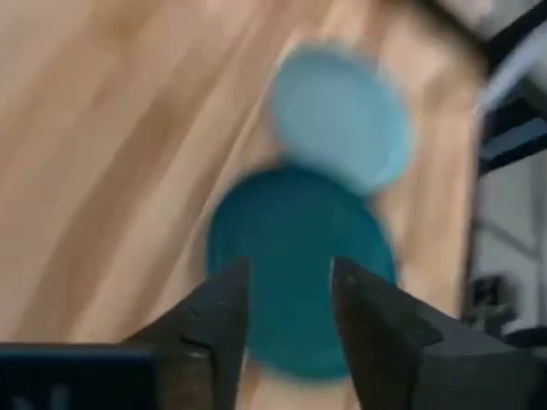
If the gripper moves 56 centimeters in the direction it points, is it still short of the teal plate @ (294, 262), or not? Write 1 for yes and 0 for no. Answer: 0
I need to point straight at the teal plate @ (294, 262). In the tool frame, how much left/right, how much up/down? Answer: right by 2.1 centimeters / down by 12.0 centimeters
